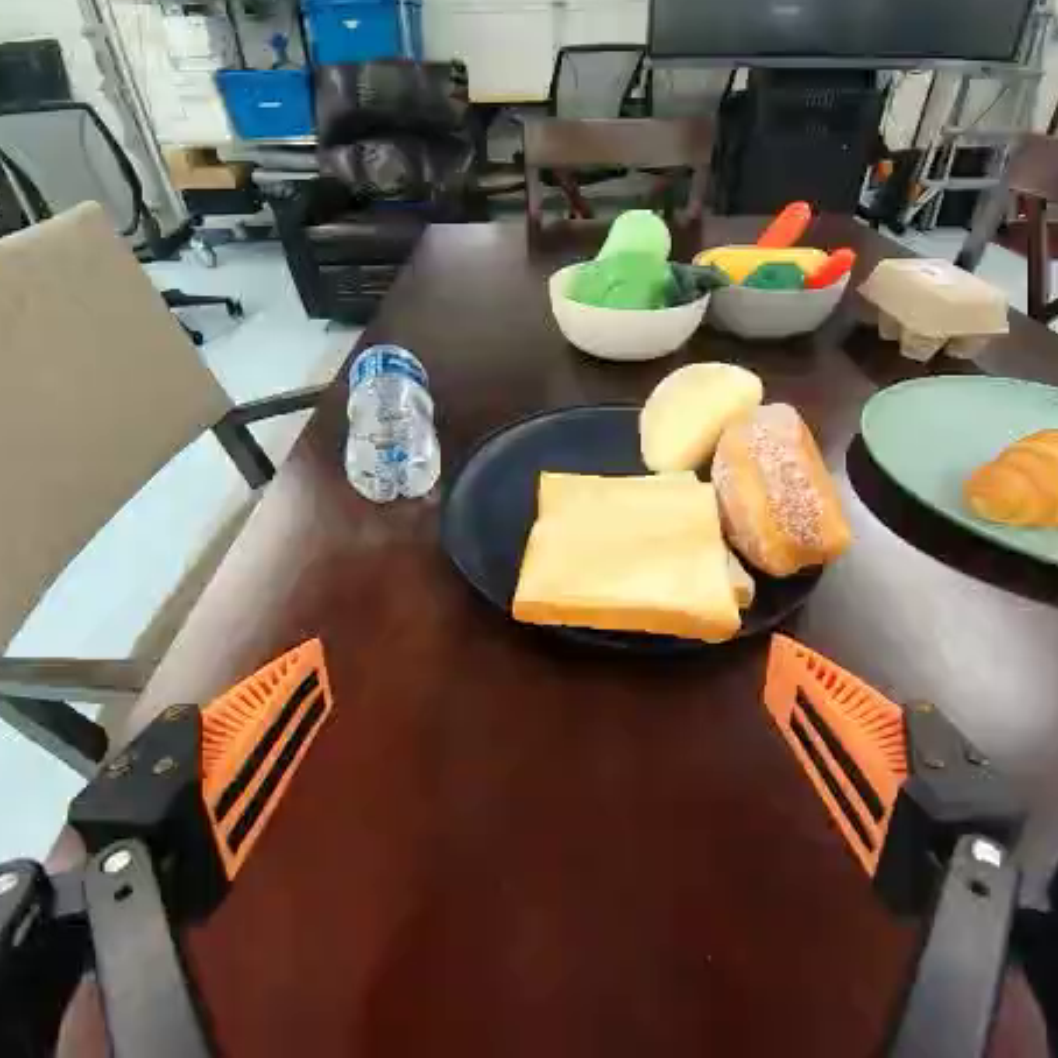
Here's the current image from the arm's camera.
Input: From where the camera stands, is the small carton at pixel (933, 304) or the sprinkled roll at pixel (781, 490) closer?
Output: The sprinkled roll
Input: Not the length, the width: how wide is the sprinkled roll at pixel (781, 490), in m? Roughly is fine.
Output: 0.06 meters
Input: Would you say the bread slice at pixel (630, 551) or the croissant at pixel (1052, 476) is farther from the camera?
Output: The croissant
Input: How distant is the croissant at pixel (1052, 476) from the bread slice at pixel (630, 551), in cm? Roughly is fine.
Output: 29 centimeters
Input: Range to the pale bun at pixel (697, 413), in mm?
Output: 386 millimeters
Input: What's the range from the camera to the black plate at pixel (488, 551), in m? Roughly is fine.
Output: 0.34 meters
